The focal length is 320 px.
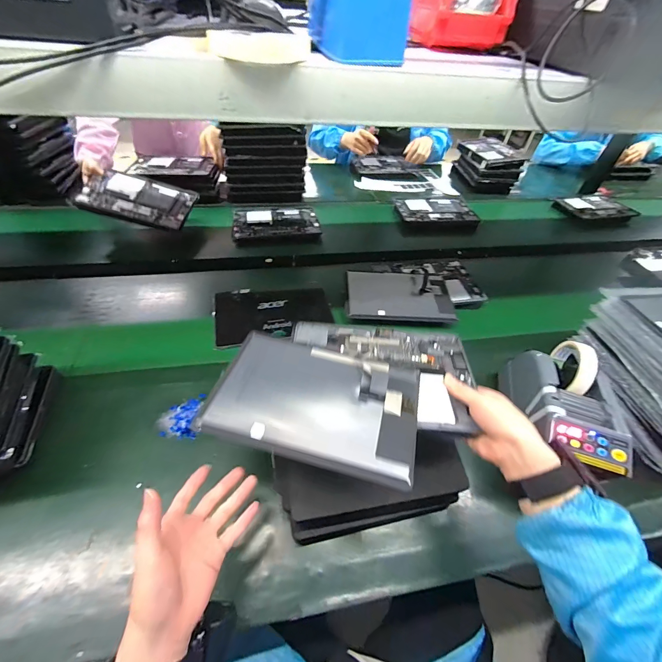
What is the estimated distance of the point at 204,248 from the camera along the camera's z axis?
2.861ft

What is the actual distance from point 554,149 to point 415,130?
0.689 metres

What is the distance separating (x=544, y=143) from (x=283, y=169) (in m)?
1.265

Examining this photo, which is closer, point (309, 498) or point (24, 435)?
point (309, 498)

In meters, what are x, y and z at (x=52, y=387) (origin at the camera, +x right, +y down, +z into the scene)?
(-0.476, 0.097, 0.539)

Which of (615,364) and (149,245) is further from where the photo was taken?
(149,245)

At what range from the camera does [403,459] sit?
341mm

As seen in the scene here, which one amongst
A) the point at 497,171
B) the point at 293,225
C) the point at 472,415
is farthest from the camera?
the point at 497,171

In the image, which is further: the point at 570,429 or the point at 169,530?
the point at 570,429

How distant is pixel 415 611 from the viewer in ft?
1.886

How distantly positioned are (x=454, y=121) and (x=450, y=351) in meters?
0.294

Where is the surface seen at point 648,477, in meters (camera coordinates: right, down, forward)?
(0.555, 0.257, 0.552)

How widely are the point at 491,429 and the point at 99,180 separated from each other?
106.1 centimetres

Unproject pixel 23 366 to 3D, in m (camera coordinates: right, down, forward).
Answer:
(-0.488, 0.057, 0.501)

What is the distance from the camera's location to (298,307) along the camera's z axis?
72.3 cm

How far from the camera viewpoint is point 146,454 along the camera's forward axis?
501 mm

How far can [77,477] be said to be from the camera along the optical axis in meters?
0.478

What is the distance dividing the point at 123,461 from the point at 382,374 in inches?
16.75

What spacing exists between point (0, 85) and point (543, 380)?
2.290 feet

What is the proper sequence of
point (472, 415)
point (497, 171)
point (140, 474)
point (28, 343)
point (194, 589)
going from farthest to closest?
point (497, 171) > point (28, 343) > point (140, 474) > point (472, 415) > point (194, 589)

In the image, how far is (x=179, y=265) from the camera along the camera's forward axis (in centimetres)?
80.9

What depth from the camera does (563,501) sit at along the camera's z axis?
306 mm

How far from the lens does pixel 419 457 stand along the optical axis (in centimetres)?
44.6
